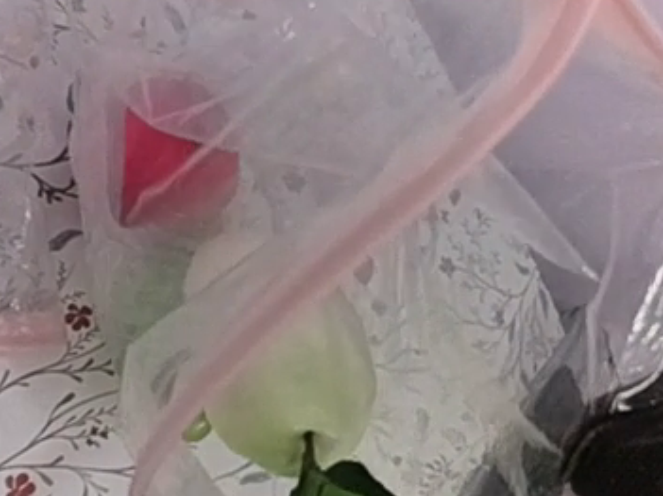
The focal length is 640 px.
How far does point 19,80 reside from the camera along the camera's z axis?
30.5 cm

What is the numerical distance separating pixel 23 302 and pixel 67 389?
4.5 centimetres

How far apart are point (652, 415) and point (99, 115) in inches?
11.82

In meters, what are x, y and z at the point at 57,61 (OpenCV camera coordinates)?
(-0.152, -0.101, 0.323)

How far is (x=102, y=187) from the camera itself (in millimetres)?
307

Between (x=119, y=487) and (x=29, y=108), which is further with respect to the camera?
(x=29, y=108)

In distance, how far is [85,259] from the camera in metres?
0.307

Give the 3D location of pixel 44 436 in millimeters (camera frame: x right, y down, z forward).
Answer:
(-131, 86, 266)

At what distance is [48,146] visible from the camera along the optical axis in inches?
12.12

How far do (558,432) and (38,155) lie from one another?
0.287 metres

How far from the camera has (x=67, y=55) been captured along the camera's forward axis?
1.077 feet

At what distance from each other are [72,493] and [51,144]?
17.3 cm

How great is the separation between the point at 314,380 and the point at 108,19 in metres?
0.265

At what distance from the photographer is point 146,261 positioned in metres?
0.300

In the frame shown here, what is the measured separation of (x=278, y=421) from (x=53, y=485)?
0.158 meters

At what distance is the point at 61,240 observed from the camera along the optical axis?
30.0 cm

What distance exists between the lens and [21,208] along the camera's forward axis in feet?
0.950

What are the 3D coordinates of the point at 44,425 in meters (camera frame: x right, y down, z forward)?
(-0.132, 0.081, 0.268)

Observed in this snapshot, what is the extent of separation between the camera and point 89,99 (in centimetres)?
32.3
